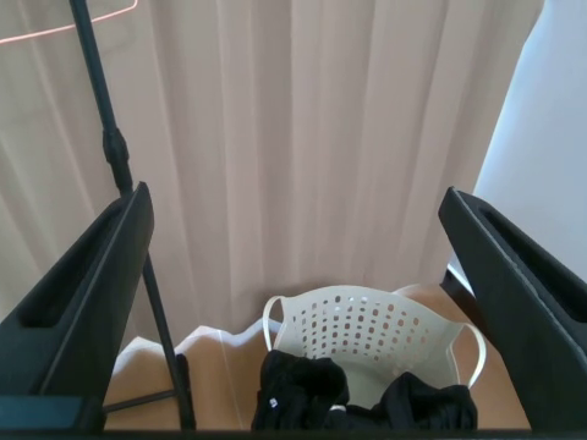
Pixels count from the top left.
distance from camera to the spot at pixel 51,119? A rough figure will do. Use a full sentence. The spot at pixel 51,119 is at a depth of 31 inches.
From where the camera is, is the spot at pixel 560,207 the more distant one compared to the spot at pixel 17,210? yes
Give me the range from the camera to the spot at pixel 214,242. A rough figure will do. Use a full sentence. From where the picture was taken, the spot at pixel 214,242 is about 43 inches away.
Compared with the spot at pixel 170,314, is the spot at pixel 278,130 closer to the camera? yes
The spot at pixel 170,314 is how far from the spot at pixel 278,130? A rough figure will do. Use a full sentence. The straight-line distance between the spot at pixel 278,130 and the spot at pixel 170,314 is 25 inches.
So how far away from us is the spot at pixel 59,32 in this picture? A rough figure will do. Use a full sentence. From where the picture was taken, the spot at pixel 59,32 is about 29 inches away.
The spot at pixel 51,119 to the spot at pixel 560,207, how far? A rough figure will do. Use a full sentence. The vector from the spot at pixel 51,119 to the spot at pixel 560,207 has a length of 48 inches.
